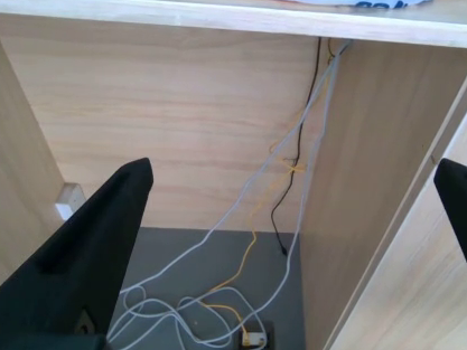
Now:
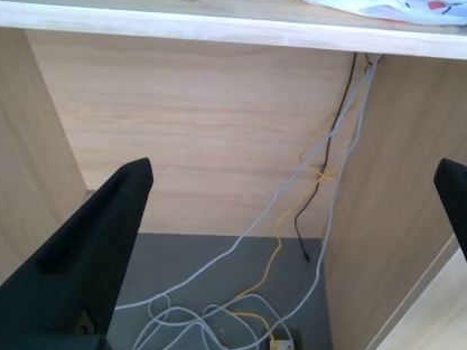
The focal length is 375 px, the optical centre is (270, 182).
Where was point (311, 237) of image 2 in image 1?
[288, 231]
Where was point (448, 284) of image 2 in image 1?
[394, 271]
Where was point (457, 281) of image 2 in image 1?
[402, 268]
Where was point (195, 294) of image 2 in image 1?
[170, 286]
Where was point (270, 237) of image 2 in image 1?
[244, 231]
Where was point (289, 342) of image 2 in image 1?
[262, 335]
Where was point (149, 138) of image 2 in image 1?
[123, 131]
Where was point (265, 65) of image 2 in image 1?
[230, 58]
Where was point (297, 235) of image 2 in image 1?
[274, 229]
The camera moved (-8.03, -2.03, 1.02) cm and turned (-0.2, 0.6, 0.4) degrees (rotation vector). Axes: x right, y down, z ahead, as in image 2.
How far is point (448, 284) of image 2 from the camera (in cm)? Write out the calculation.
Same point in image 1: (394, 271)
Lens distortion: small
With the camera's turn undone = (394, 271) rotated by (0.2, -0.6, -0.4) degrees = (390, 268)
Disparity in x = 390 - 448 = -58 px
Pixels from centre = 390 - 270 = 120 px
Depth = (focal length * move right - pixels from centre * move ahead) / disparity = (375 * (-8.03) - 120 * 1.02) / (-58) = (-3011.25 - 122.4) / (-58) = -3133.65 / (-58) = 54.0 cm
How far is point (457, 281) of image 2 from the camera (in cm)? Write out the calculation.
Same point in image 1: (402, 268)
Lens distortion: small
With the camera's turn undone = (402, 268) rotated by (0.2, -0.6, -0.4) degrees = (398, 265)
Disparity in x = 398 - 457 = -59 px
Pixels from centre = 398 - 270 = 128 px
Depth = (focal length * move right - pixels from centre * move ahead) / disparity = (375 * (-8.03) - 128 * 1.02) / (-59) = (-3011.25 - 130.56) / (-59) = -3141.81 / (-59) = 53.3 cm
